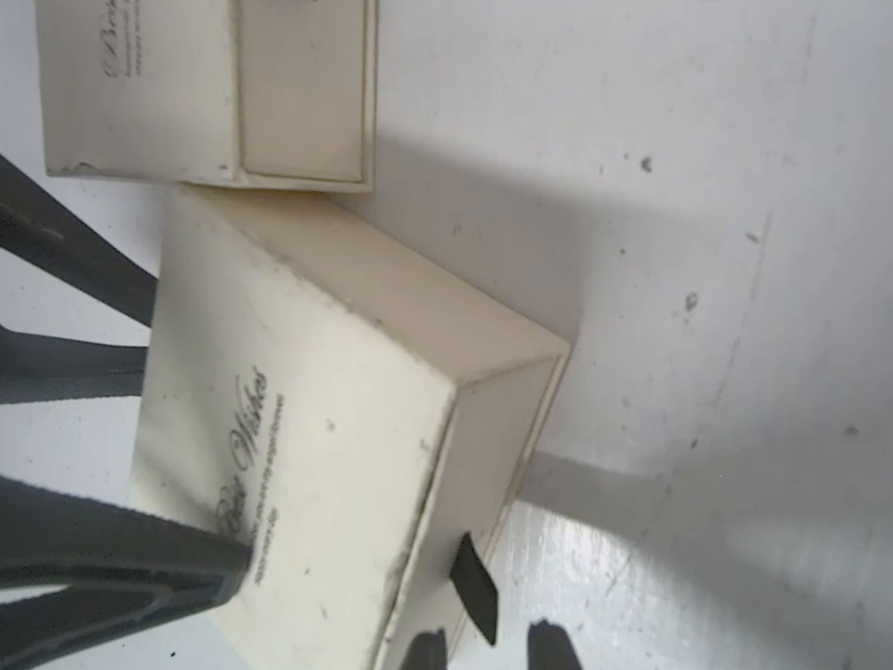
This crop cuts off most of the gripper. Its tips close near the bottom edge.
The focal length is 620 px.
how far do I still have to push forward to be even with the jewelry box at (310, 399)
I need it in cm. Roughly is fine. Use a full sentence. The remaining forward travel before the fingers are even with the jewelry box at (310, 399) is 2 centimeters.
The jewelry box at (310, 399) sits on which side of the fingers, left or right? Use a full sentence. The jewelry box at (310, 399) lies to the gripper's left.
